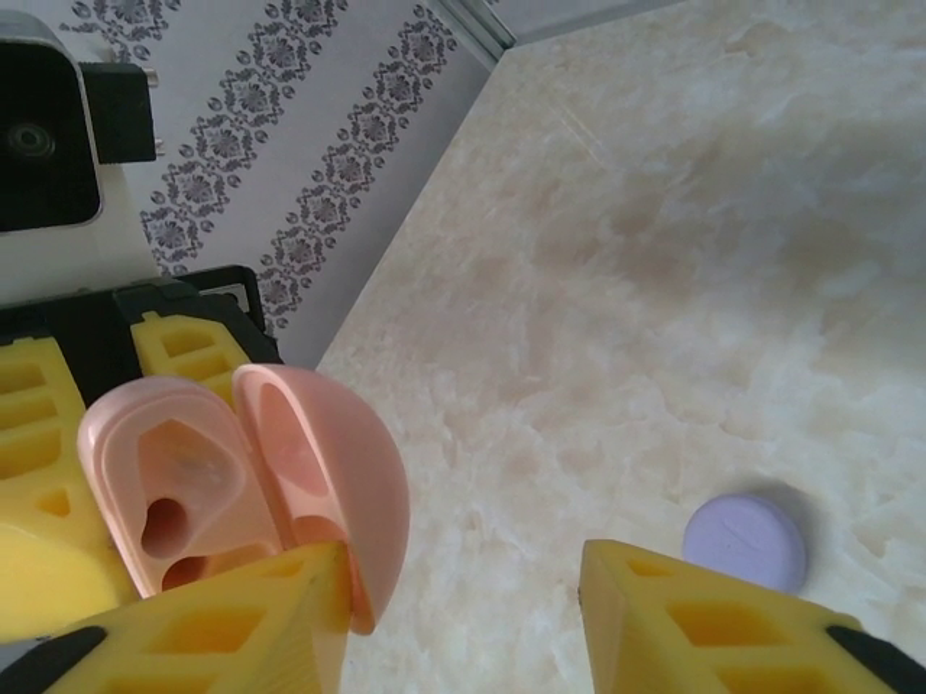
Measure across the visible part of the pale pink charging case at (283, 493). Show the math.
Physical size ≈ 4.8 cm
Edges: (82, 459), (408, 514)
Size in the image = √((408 − 82)² + (514 − 459)²) = 331 px
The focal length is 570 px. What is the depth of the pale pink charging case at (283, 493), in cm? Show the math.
Distance = focal length × physical size / size in the image = 570 × 4.8 / 331 = 8.3 cm
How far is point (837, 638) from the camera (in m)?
0.06
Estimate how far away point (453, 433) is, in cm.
44.1
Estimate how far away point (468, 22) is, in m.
0.71
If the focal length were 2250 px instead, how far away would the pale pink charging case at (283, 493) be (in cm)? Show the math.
Distance = focal length × physical size / size in the image = 2250 × 4.8 / 331 = 32.6 cm
